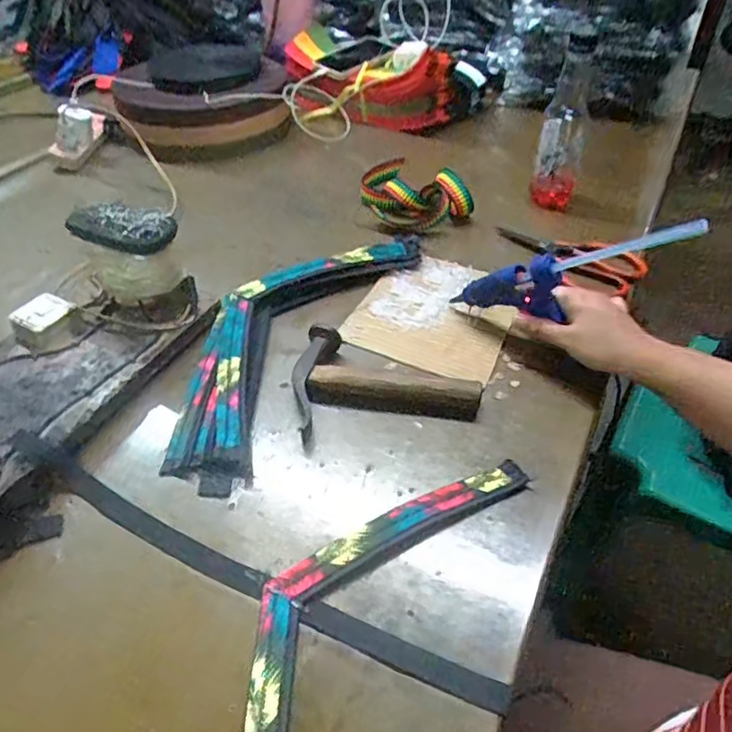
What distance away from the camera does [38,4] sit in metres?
1.06

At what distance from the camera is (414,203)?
2.411 ft

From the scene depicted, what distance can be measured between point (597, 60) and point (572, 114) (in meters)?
0.23

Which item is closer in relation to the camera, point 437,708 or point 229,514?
point 437,708

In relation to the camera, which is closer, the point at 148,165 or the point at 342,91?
the point at 148,165

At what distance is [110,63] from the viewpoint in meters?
1.09

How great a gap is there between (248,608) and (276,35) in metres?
0.98

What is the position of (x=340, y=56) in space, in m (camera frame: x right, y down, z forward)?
(-0.045, -0.547, 1.029)

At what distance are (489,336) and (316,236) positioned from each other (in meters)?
0.28

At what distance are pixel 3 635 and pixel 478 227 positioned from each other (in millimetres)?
610

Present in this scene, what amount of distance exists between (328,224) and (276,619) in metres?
0.50

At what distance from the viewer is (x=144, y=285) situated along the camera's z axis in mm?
537

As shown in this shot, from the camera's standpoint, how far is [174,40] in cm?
102.3

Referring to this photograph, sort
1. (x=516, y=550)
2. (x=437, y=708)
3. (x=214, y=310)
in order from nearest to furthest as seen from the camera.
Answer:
(x=437, y=708) → (x=516, y=550) → (x=214, y=310)

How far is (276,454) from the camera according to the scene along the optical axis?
484 millimetres

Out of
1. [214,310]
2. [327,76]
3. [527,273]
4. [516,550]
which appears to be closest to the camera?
[516,550]

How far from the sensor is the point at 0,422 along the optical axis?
1.574ft

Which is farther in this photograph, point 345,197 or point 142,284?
point 345,197

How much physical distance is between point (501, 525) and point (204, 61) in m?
0.79

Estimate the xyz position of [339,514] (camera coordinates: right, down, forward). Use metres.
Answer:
(-0.020, 0.114, 0.449)

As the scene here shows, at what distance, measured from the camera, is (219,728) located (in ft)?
1.16

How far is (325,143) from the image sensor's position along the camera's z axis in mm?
900

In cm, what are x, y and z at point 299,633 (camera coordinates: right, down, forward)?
(-4.4, 17.6, 38.2)
